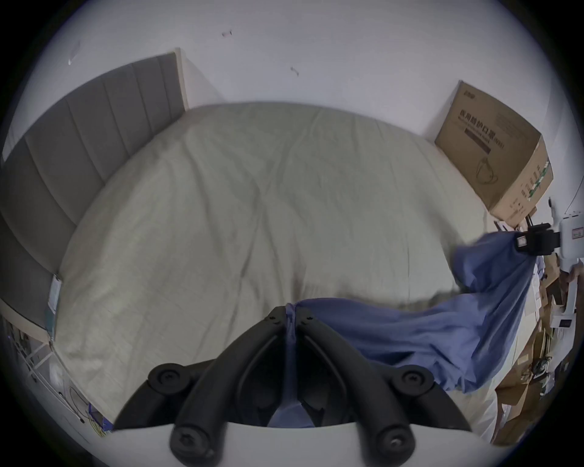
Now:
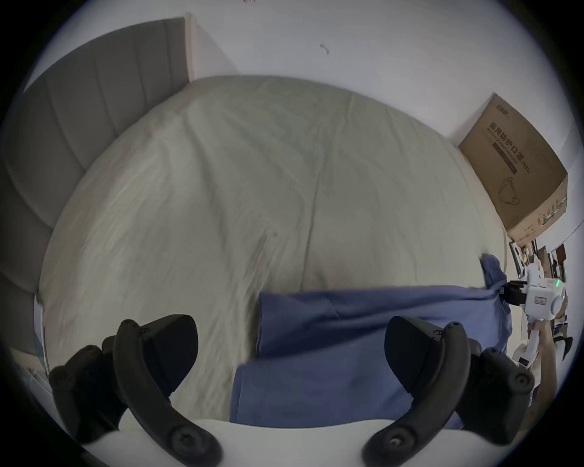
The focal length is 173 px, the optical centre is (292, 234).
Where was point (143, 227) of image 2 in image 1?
[156, 212]
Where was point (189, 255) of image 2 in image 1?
[185, 224]
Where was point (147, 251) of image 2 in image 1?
[158, 225]
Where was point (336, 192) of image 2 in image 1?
[286, 182]
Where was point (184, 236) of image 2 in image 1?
[183, 215]
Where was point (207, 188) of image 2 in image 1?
[199, 187]
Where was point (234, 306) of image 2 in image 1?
[210, 250]
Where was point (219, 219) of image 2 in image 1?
[205, 204]
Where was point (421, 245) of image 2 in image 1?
[360, 213]
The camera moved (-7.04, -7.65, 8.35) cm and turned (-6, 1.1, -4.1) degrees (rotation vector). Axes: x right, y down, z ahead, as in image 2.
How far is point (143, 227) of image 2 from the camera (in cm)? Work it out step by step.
In image 1: (156, 212)
Lens distortion: too large to triangulate
Depth by eye ≈ 16.4 cm
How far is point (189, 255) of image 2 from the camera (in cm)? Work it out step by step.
In image 1: (185, 224)
Lens distortion: too large to triangulate
Depth by eye ≈ 16.0 cm
